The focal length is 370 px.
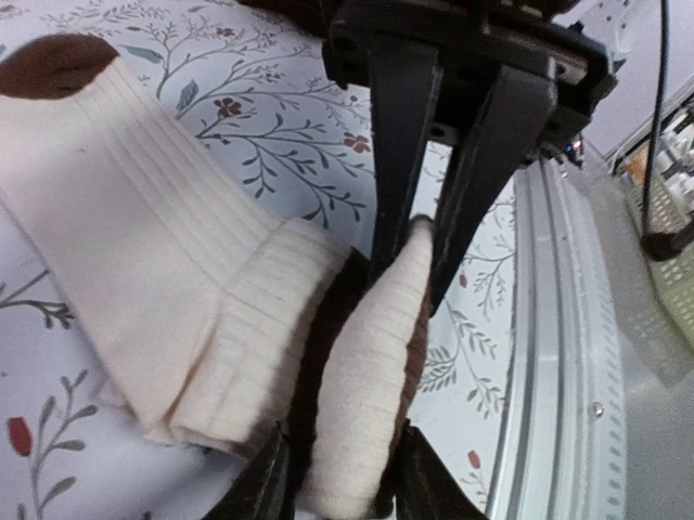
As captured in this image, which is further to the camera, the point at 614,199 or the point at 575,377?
the point at 614,199

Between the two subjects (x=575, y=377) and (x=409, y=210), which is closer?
(x=409, y=210)

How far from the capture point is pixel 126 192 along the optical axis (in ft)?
0.373

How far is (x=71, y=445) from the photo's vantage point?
7.1cm

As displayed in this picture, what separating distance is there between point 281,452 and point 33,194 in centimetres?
11.7

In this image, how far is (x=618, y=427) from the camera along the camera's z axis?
7.07 inches

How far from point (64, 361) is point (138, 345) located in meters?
0.025

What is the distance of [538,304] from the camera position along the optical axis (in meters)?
0.203

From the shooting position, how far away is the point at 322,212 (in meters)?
0.159

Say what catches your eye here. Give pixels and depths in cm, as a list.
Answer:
- thick wad [368,358]: 8.5 cm

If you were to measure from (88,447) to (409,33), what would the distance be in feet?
0.478

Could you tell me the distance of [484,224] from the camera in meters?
0.219

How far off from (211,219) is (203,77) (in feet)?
0.330

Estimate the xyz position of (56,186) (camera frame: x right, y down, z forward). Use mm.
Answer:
(-101, -24, 102)

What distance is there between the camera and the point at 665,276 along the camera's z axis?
1.178ft

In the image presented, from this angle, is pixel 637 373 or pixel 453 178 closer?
pixel 453 178

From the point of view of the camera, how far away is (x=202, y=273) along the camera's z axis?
111 millimetres

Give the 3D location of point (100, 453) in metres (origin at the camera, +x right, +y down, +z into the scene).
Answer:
(-0.065, 0.053, 0.074)
